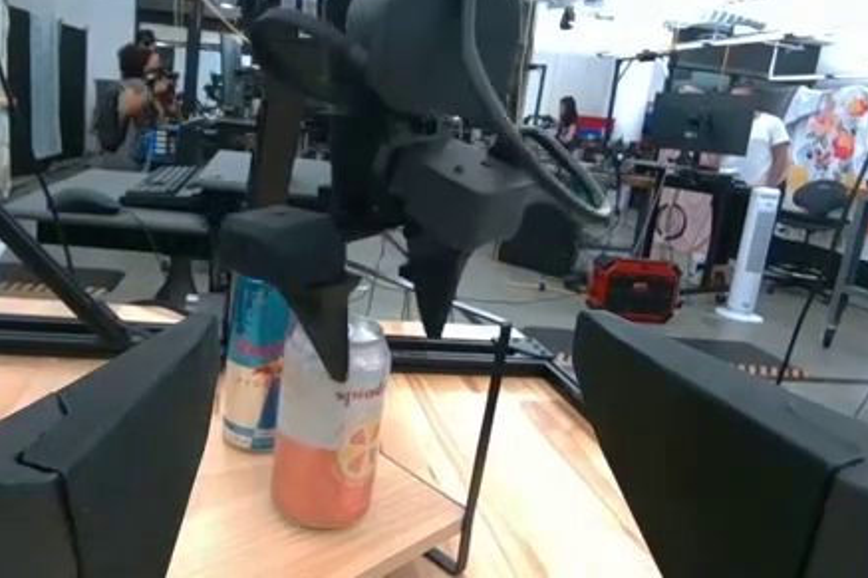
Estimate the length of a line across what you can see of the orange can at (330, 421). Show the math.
Real span ≈ 6.3 cm
Edges: (279, 415), (380, 427)
Span in the image = sqrt((380 - 279)^2 + (427 - 415)^2) = 102 px
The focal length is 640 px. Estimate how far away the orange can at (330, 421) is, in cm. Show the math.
Depth = focal length * real span / span in the image = 640 * 6.3 / 102 = 39.5 cm
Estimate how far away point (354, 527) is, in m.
0.405
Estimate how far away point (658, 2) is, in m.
5.233
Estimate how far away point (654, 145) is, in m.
4.469
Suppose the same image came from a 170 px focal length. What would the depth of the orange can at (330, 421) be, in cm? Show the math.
Depth = focal length * real span / span in the image = 170 * 6.3 / 102 = 10.5 cm
